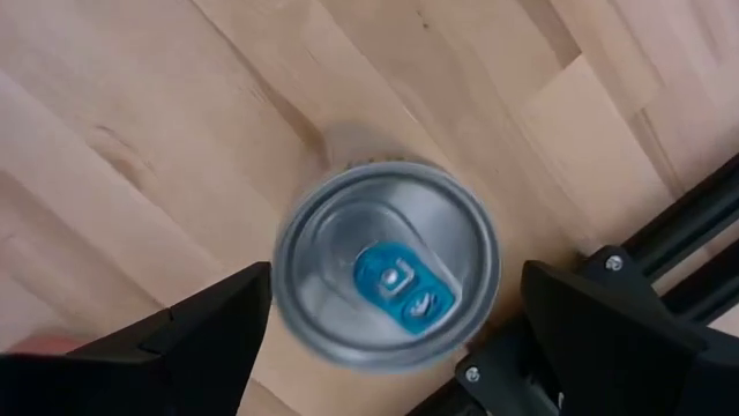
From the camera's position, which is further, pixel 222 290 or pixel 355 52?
pixel 355 52

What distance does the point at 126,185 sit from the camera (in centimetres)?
20.2

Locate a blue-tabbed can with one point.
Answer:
[387, 281]

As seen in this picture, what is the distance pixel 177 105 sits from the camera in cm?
19.4

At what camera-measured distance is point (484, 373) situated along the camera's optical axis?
22.6cm

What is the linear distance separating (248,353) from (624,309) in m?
0.08

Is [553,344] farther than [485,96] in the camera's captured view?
No

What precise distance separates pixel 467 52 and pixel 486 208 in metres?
0.09

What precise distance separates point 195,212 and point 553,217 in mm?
210

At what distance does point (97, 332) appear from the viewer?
223 millimetres

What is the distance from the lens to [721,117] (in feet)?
0.73

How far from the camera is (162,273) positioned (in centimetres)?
21.7

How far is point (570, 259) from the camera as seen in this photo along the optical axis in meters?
0.24

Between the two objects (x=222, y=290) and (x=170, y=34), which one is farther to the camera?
(x=170, y=34)

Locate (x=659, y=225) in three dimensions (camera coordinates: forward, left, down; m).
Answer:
(0.231, -0.182, 0.009)

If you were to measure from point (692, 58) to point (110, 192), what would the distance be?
13.06 inches

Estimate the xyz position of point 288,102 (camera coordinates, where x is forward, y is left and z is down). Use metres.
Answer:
(0.198, 0.041, -0.057)

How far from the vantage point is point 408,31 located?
0.19 meters
